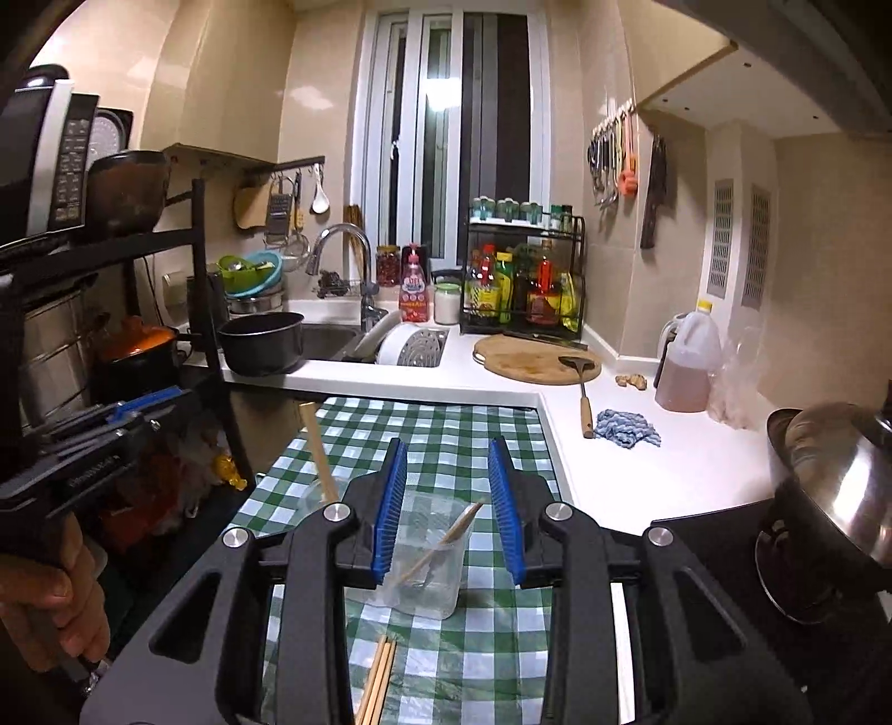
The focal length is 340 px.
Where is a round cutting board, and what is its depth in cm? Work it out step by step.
Position in the image: (524, 361)
Edges: (473, 351), (598, 374)
Size in the image = sqrt((598 - 473)^2 + (374 - 351)^2) = 127 px
True size: about 33.5 cm
Distance = focal length * true size / size in the image = 340 * 33.5 / 127 = 89.7 cm
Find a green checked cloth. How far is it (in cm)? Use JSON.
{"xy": [450, 658], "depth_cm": 25.4}
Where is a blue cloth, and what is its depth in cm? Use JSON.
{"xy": [617, 426], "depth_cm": 54.0}
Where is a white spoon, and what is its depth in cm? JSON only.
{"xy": [320, 202], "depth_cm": 113.8}
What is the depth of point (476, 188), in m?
1.187
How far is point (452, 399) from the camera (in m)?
0.751
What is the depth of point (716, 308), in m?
0.632
